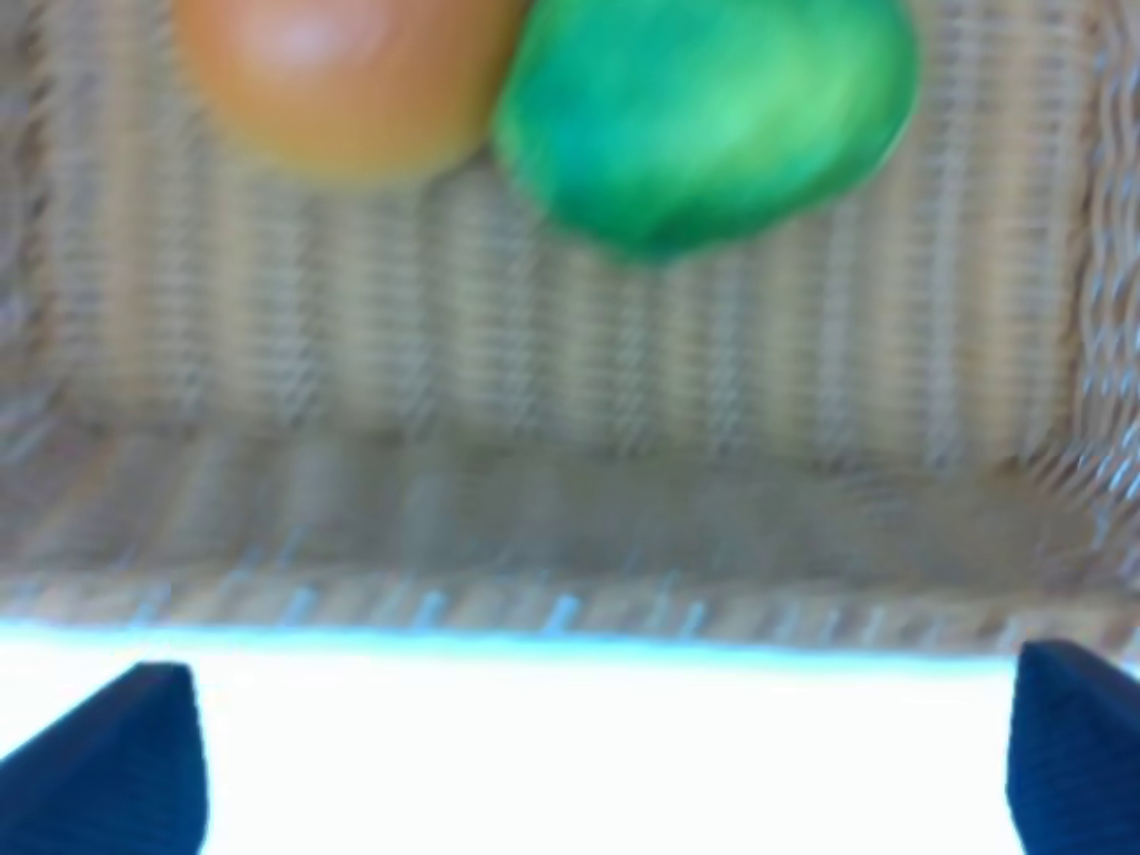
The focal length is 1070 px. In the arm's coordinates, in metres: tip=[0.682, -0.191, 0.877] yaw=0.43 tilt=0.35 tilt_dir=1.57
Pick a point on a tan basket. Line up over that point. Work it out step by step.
Tan basket: pixel (298, 408)
Spot straight below the gripper: (524, 568)
Offset right in the image ~ -0.046 m
Offset up in the image ~ 0.028 m
Image right, in the arm's axes = (cos(yaw), sin(yaw)) = (cos(0.43), sin(0.43)) = (0.909, 0.417)
Image up, in the arm's axes = (-sin(yaw), cos(yaw)) = (-0.417, 0.909)
Move = offset right * image right + offset up * image up = -0.046 * (0.909, 0.417) + 0.028 * (-0.417, 0.909) = (-0.053, 0.006) m
Target = tip + move = (0.682, -0.191) + (-0.053, 0.006) = (0.629, -0.185) m
Distance to move = sqrt((-0.053)**2 + 0.006**2) = 0.053 m
Lined up already (within 0.02 m)? 0.053 >= 0.02, so no
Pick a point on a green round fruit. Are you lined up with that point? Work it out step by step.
Green round fruit: pixel (667, 125)
Spot straight below the gripper: (524, 568)
Offset right in the image ~ 0.026 m
Offset up in the image ~ 0.080 m
Image right, in the arm's axes = (cos(yaw), sin(yaw)) = (cos(0.43), sin(0.43)) = (0.909, 0.417)
Image up, in the arm's axes = (-sin(yaw), cos(yaw)) = (-0.417, 0.909)
Move = offset right * image right + offset up * image up = 0.026 * (0.909, 0.417) + 0.080 * (-0.417, 0.909) = (-0.010, 0.084) m
Target = tip + move = (0.682, -0.191) + (-0.010, 0.084) = (0.672, -0.107) m
Distance to move = sqrt((-0.010)**2 + 0.084**2) = 0.085 m
Lined up (within 0.02 m)? 0.085 >= 0.02, so no
